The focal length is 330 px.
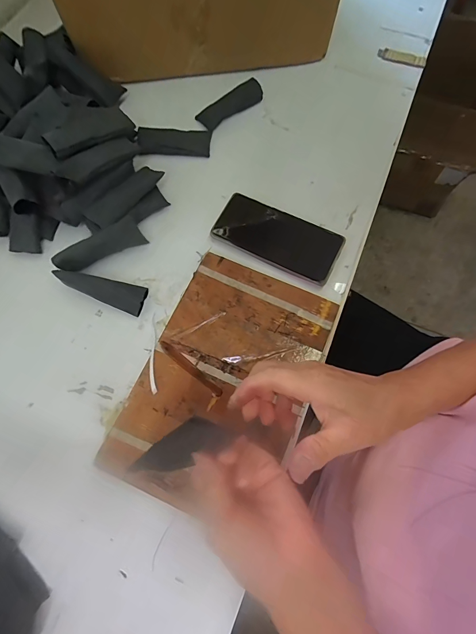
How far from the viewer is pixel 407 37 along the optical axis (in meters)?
0.547

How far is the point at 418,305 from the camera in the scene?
1191 millimetres

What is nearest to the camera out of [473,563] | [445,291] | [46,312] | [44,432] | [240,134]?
[473,563]

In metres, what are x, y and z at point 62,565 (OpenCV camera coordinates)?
(-0.172, 0.245, 0.324)

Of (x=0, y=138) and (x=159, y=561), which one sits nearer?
(x=159, y=561)

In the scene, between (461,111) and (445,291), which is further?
(445,291)

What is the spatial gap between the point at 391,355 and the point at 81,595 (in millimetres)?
500

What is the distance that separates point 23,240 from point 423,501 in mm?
510

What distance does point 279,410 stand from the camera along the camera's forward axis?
0.975 ft

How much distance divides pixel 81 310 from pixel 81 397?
105 millimetres

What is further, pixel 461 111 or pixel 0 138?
pixel 461 111

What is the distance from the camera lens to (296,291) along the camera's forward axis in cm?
40.1

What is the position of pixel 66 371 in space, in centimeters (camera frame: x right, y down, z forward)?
(-19.9, 6.4, 38.4)

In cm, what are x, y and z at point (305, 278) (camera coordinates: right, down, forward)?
(8.5, -4.8, 41.3)

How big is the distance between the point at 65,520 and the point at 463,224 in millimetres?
1492

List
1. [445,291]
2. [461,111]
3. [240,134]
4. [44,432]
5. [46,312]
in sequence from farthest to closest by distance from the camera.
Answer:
[445,291]
[461,111]
[240,134]
[46,312]
[44,432]

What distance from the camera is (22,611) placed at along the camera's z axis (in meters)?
0.306

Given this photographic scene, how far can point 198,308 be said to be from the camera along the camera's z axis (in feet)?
1.293

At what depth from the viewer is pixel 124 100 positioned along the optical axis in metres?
0.506

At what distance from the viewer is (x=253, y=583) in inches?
8.08

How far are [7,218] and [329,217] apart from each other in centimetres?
42.1

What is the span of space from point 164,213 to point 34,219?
16.4 cm

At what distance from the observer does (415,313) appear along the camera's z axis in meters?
1.186
